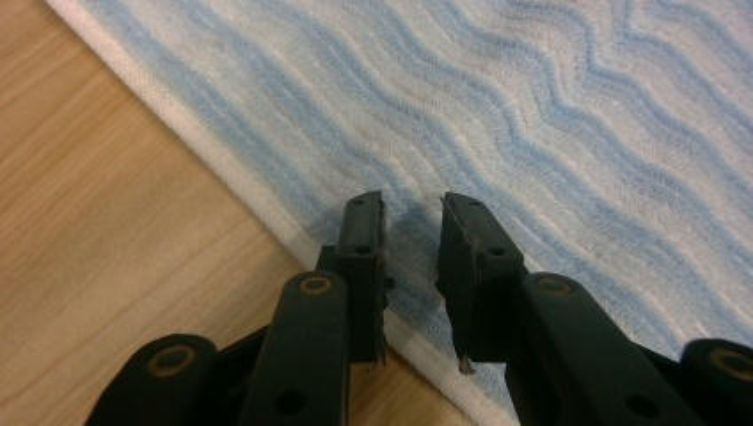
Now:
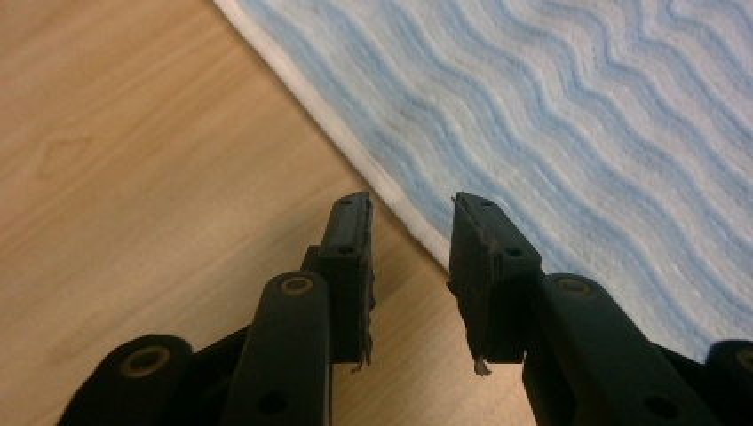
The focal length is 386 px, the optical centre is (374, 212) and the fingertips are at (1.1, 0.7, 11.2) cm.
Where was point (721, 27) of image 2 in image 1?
[719, 12]
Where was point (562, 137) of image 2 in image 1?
[543, 173]
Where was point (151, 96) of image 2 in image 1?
[1, 136]
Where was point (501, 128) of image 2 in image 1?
[467, 173]
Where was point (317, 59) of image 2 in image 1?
[227, 110]
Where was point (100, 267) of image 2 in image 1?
out of view
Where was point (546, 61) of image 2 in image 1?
[517, 79]
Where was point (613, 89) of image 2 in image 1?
[600, 104]
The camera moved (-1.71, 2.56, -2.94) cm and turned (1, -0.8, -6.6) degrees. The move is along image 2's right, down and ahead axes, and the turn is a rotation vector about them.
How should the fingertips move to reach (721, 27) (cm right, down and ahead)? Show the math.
Match in image 1: (719, 12)
Lens distortion: small
Corrected for the turn = (719, 12) rotated by (-1, 0.8, 6.6) degrees = (747, 59)
Parallax in y = 59 - 27 = 32 px
Pixels from centre = 59 - 212 = -153 px
Depth = (focal length * move down - pixels from centre * move ahead) / parallax = (386 * 2.56 - (-153) * (-2.94)) / 32 = (988.16 - 449.82) / 32 = 538.34 / 32 = 16.8 cm
Right of the camera = (x - centre x) * depth / focal length = (721 - 374) * 16.8 / 386 = 15.1 cm
Down from the camera = (y - centre y) * depth / focal length = (27 - 212) * 16.8 / 386 = -8.1 cm
From the fingertips = (right, down, depth) - fingertips = (15.1, -8.1, 16.8) - (1.1, 0.7, 11.2) = (14.0, -8.8, 5.6) cm
Is that point where the fingertips would close? no
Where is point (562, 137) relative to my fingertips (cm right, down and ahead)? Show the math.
Match in image 1: (543, 173)
Lens distortion: small
Corrected for the turn = (543, 173) rotated by (-1, 0.8, 6.6) degrees = (552, 200)
Parallax in y = 200 - 137 = 63 px
Pixels from centre = 200 - 212 = -12 px
Depth = (focal length * move down - pixels from centre * move ahead) / parallax = (386 * 2.56 - (-12) * (-2.94)) / 63 = (988.16 - 35.28) / 63 = 952.88 / 63 = 15.1 cm
Right of the camera = (x - centre x) * depth / focal length = (562 - 374) * 15.1 / 386 = 7.4 cm
Down from the camera = (y - centre y) * depth / focal length = (137 - 212) * 15.1 / 386 = -2.9 cm
From the fingertips = (right, down, depth) - fingertips = (7.4, -2.9, 15.1) - (1.1, 0.7, 11.2) = (6.3, -3.6, 3.9) cm
Is that point where the fingertips would close? no
